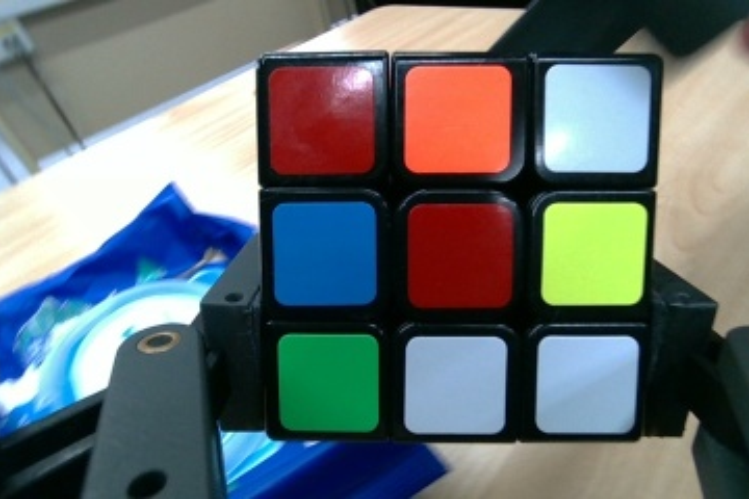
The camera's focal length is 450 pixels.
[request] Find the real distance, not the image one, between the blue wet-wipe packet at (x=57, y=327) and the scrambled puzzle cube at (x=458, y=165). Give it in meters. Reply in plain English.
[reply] They're about 0.219 m apart.
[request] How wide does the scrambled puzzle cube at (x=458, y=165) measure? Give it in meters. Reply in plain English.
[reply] Around 0.059 m across.
